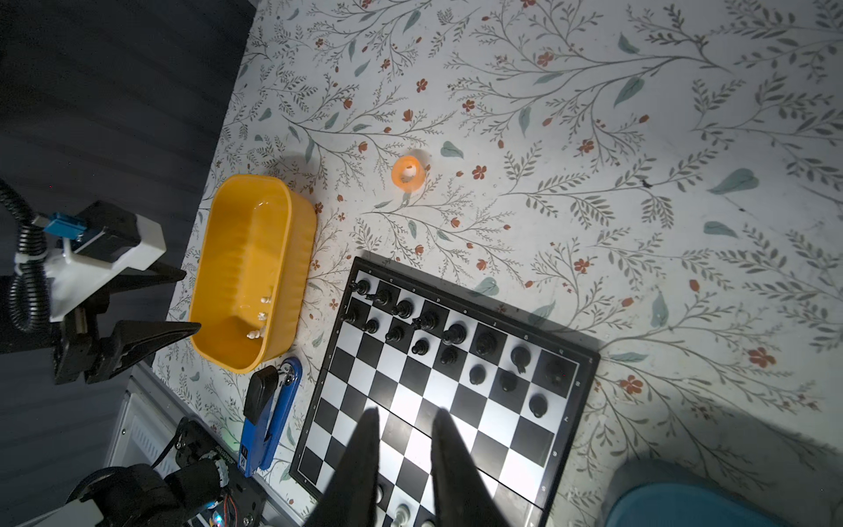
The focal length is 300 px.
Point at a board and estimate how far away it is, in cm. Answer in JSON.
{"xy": [373, 374], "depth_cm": 35.2}
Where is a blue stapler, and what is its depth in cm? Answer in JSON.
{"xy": [261, 431], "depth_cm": 39.4}
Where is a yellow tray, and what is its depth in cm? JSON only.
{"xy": [261, 220], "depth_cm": 48.0}
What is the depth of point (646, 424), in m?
0.256
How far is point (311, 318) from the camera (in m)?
0.421
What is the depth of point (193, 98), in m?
0.556
